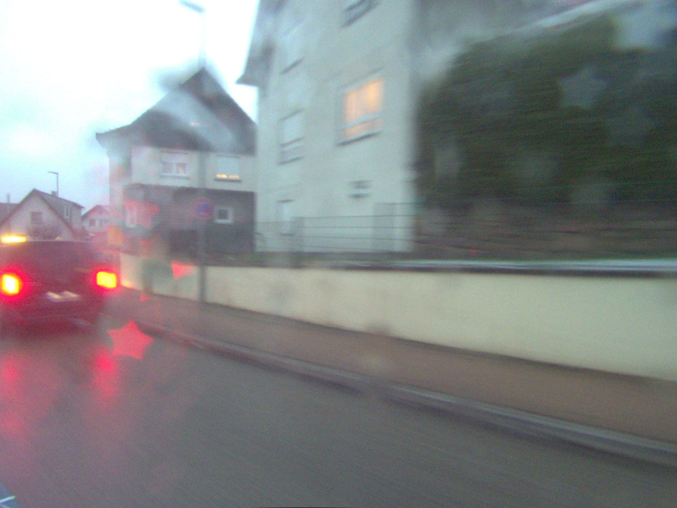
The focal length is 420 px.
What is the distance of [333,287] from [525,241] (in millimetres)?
3490

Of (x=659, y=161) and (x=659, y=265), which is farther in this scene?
(x=659, y=161)

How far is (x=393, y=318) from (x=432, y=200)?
302cm

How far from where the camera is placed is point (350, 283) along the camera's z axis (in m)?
7.72

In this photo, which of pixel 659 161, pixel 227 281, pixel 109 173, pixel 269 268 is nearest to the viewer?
pixel 659 161

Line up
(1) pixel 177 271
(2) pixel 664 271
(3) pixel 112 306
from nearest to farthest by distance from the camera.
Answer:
(2) pixel 664 271
(3) pixel 112 306
(1) pixel 177 271

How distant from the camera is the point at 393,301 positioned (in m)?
7.00

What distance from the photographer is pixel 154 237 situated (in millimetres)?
15941

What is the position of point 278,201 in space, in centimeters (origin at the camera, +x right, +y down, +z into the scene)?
(-212, -180, 1471)

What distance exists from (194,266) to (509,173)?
377 inches

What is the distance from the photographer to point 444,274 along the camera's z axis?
643 centimetres

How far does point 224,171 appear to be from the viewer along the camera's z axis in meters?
24.7

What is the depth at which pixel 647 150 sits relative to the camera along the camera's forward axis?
627 cm

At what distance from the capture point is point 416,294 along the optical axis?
6.72 meters

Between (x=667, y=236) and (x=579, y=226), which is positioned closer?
(x=667, y=236)

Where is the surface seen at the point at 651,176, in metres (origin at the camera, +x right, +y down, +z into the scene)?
(4.36, -1.06, 6.26)

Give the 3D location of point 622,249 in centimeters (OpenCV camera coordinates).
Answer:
(426, -6, 672)

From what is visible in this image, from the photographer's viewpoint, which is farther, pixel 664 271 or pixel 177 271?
pixel 177 271

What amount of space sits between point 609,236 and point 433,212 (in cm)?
318

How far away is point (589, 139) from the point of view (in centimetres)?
673

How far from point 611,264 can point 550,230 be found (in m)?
1.94

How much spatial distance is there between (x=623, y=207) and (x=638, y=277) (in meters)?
2.42

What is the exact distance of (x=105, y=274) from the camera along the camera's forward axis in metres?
7.54
